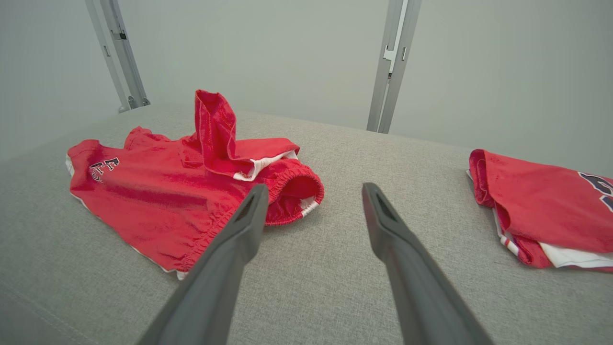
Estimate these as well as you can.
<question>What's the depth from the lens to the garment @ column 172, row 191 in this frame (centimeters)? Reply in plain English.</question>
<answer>From the lens, the garment @ column 172, row 191 is about 24.9 centimeters away.</answer>
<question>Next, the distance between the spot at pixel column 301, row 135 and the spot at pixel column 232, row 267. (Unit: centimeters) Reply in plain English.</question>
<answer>The real-world distance between the spot at pixel column 301, row 135 and the spot at pixel column 232, row 267 is approximately 39.4 centimeters.</answer>
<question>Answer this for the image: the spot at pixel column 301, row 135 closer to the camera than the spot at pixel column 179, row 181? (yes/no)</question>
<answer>no</answer>
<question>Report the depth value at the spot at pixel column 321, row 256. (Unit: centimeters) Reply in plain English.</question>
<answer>From the viewpoint of this photo, the spot at pixel column 321, row 256 is 23.5 centimeters away.</answer>
